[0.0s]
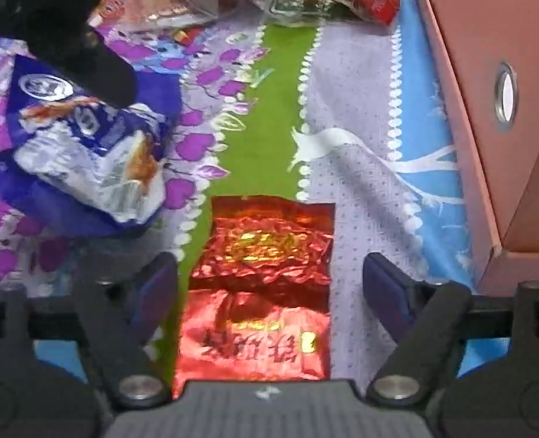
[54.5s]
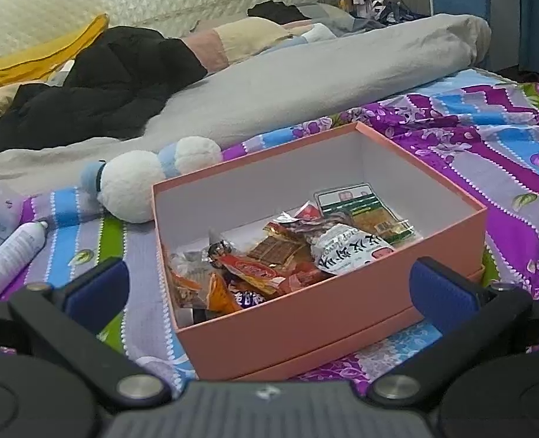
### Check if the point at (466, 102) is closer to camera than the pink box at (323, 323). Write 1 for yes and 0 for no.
0

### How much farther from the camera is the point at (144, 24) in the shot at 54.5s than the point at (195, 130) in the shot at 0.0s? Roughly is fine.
166 centimetres

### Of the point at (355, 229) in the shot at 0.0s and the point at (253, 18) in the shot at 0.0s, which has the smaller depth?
the point at (355, 229) in the shot at 0.0s

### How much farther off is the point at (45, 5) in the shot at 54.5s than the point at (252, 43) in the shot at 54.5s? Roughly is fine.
roughly 34 centimetres

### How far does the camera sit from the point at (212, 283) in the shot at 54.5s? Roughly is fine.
roughly 47 centimetres

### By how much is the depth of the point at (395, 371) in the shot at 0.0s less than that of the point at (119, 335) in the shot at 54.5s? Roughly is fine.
46 centimetres

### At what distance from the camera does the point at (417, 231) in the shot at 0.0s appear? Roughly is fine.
roughly 18 centimetres

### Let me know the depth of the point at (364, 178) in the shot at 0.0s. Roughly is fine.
roughly 21 centimetres

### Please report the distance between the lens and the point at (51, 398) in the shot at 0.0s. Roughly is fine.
roughly 5 centimetres

